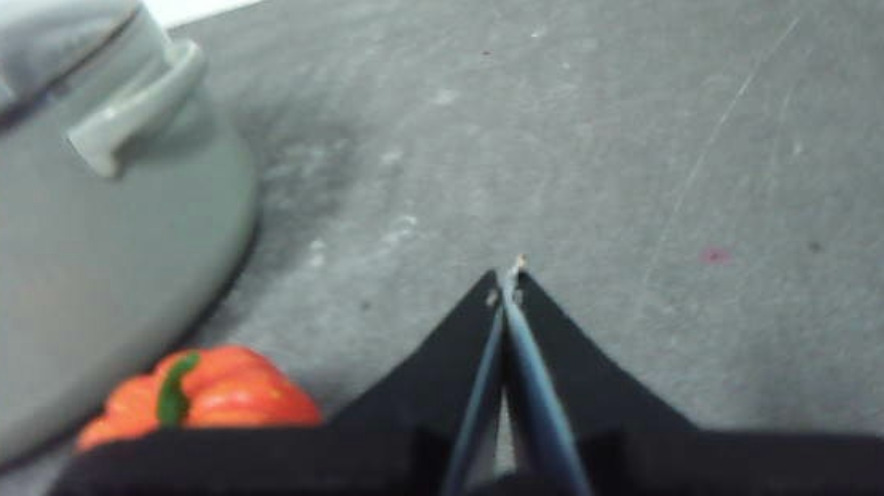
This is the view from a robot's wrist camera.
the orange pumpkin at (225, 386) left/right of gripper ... left
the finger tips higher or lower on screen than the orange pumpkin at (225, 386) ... higher
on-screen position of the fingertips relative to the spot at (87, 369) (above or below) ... above
